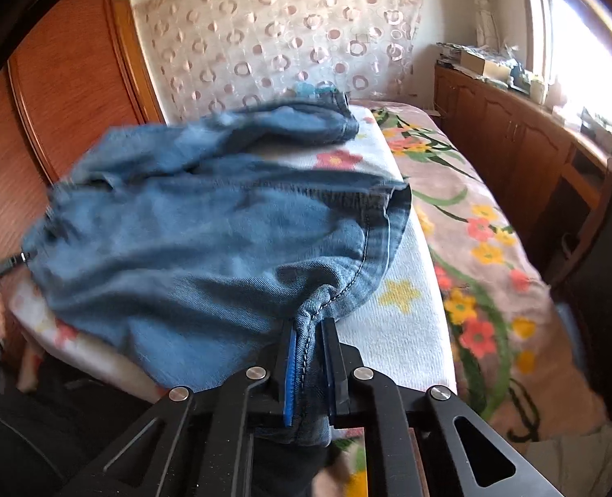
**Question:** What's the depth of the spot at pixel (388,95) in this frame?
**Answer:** The spot at pixel (388,95) sits about 80.6 in away.

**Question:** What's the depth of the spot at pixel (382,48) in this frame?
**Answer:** The spot at pixel (382,48) sits about 67.9 in away.

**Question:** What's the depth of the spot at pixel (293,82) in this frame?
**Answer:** The spot at pixel (293,82) sits about 82.5 in away.

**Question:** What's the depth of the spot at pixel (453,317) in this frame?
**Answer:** The spot at pixel (453,317) sits about 14.9 in away.

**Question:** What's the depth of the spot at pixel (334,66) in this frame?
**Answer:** The spot at pixel (334,66) sits about 76.3 in away.

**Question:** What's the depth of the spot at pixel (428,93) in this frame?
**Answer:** The spot at pixel (428,93) sits about 76.4 in away.

